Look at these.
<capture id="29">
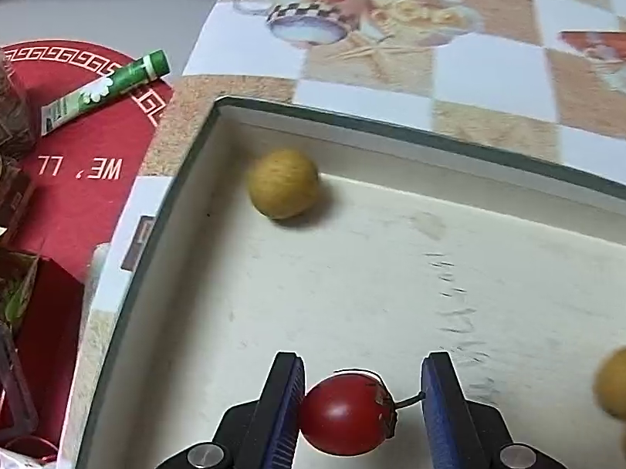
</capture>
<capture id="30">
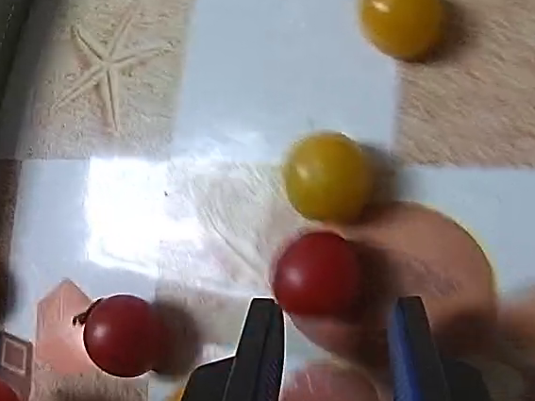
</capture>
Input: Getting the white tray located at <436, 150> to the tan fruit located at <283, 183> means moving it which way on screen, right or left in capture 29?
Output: left
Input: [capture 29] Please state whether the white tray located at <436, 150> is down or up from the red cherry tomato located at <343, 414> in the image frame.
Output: up
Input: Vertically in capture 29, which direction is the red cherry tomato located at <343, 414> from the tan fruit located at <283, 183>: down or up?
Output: down
